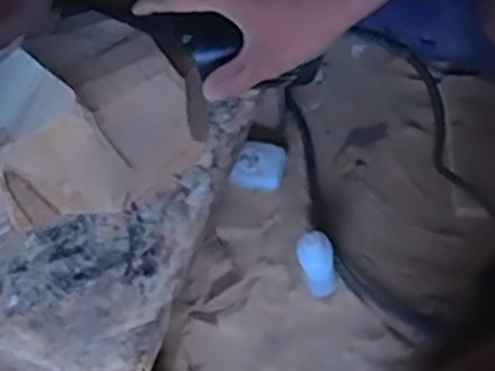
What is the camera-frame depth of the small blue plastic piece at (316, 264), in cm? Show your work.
Opposite edges: (307, 232), (328, 296)
True size across the line of sight ≈ 5.7 cm
Size in pixels = √((328 - 307)² + (296 - 232)²) = 67 px
Focal length ≈ 810 px
Distance from the camera = focal length × true size / size in pixels = 810 × 5.7 / 67 = 68.9 cm
